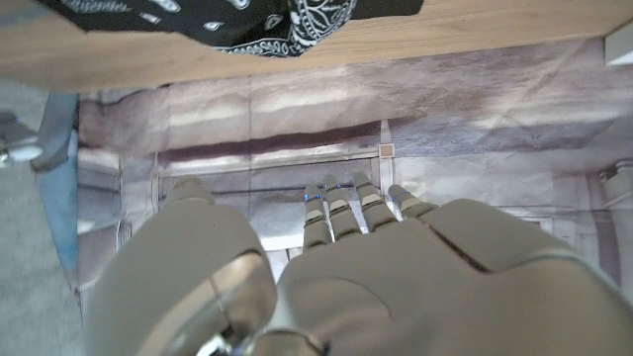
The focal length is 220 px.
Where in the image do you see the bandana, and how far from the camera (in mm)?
[232,19], 233 mm

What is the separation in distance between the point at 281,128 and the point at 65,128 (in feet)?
2.334

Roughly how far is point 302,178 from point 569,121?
468 millimetres

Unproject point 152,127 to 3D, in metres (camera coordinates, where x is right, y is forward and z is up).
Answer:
(-0.448, 0.620, 0.146)

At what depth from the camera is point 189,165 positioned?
1.884 ft

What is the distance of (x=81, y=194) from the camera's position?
0.673m

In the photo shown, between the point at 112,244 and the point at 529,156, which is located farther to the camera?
the point at 112,244

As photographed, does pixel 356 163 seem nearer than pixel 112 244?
Yes

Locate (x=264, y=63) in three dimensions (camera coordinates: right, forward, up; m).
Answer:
(-0.103, 0.484, 0.242)

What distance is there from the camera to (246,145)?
0.531m

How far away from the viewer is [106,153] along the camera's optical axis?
0.695 meters

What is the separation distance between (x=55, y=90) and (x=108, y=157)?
0.727 feet

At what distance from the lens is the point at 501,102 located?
39.2 centimetres

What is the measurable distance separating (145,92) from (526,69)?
89.5 cm

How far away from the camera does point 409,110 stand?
0.426 meters

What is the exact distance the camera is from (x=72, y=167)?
662mm

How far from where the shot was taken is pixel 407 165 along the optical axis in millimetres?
414
